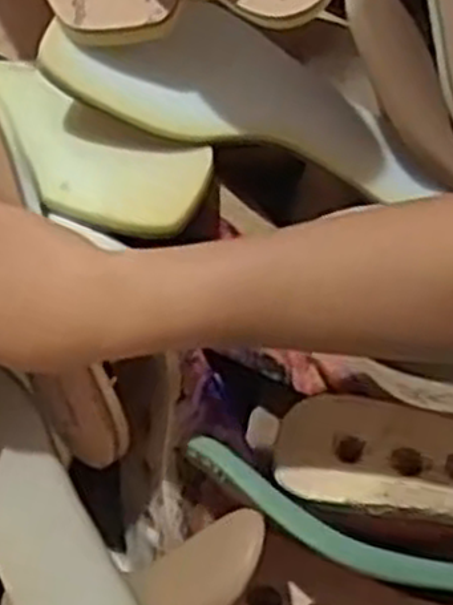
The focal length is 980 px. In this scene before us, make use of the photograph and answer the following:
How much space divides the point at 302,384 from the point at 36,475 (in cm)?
14.9

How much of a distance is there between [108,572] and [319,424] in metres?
0.13

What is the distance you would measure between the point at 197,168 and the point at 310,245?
0.12 metres

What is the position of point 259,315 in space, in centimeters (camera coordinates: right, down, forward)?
(1.5, 0.5, 42.5)

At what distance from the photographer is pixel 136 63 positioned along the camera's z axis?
0.51m

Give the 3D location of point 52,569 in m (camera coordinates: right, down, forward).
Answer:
(-0.085, 0.130, 0.499)

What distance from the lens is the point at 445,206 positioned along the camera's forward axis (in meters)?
0.41

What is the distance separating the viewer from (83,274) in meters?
0.45

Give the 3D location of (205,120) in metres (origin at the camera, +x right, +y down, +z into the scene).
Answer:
(-0.011, -0.097, 0.515)

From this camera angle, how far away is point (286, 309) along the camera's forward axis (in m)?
0.42

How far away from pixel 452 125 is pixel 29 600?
1.095 ft

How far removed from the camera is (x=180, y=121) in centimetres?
51.4

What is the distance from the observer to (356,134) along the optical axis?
0.55 m

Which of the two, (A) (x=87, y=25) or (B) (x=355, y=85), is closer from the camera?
(A) (x=87, y=25)

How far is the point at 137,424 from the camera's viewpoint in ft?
1.77

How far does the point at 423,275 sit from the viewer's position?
39.8 cm

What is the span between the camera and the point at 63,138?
1.768ft

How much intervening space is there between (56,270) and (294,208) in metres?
0.19
